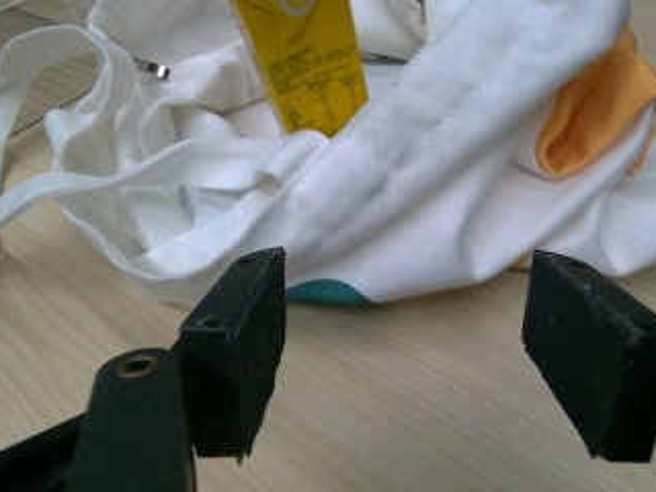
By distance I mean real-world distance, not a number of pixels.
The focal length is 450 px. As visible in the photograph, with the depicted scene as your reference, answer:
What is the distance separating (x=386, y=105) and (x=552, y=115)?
64mm

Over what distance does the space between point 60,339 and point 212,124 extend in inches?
5.13

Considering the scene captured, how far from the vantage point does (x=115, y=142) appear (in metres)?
0.228

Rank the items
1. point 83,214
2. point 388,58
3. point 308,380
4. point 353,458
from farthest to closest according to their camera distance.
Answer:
point 388,58
point 83,214
point 308,380
point 353,458

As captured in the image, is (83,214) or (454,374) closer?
(454,374)

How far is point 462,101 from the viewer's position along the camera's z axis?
0.155 meters

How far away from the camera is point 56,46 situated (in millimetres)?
271

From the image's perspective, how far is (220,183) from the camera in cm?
19.5

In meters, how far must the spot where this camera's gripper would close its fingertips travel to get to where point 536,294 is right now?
0.033

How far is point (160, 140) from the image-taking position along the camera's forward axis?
250 mm

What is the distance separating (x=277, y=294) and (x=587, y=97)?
0.488 feet

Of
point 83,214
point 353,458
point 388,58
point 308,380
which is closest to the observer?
point 353,458

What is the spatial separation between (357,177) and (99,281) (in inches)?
5.55

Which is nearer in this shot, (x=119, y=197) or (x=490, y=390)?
(x=490, y=390)

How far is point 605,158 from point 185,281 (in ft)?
0.556

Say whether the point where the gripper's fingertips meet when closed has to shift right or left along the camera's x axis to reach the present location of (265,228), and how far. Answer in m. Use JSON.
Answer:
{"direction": "left", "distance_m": 0.039}

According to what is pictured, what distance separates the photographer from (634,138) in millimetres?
158

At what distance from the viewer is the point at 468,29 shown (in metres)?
0.158

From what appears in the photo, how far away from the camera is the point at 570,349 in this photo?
79mm

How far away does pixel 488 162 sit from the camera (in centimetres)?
16.0

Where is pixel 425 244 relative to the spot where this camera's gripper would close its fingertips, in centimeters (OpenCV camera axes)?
(1.8, -0.7, 4.9)

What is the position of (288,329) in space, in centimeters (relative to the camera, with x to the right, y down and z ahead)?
(-1.6, 3.4, 18.6)

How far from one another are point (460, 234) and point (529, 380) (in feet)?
0.189

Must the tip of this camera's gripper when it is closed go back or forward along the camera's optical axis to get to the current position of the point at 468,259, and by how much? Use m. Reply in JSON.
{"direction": "forward", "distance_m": 0.050}

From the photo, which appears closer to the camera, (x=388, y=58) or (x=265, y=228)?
(x=265, y=228)

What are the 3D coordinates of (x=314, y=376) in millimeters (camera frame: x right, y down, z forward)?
(-5, 50, 171)

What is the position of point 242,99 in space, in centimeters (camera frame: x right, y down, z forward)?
(-5.3, -9.2, 28.5)
